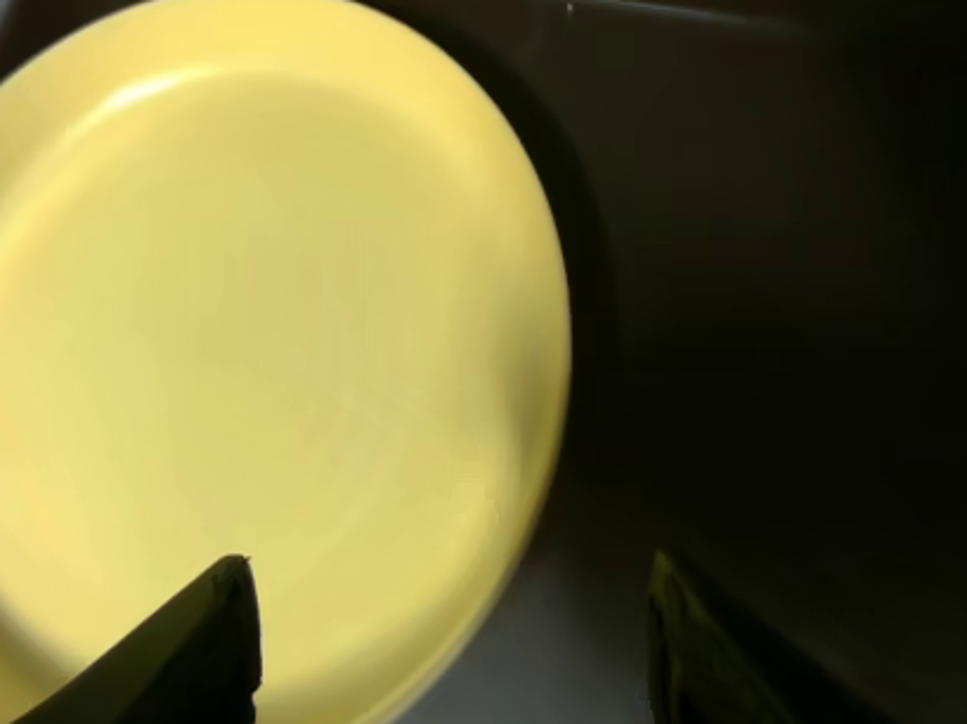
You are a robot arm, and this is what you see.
Q1. is the round yellow plate at (209, 318) on the gripper's right side
1: No 2: Yes
A1. 1

Q2. What's the along-axis gap between the gripper tips and the round yellow plate at (209, 318)?
1: 7.1 centimetres 2: 10.4 centimetres
A2. 2

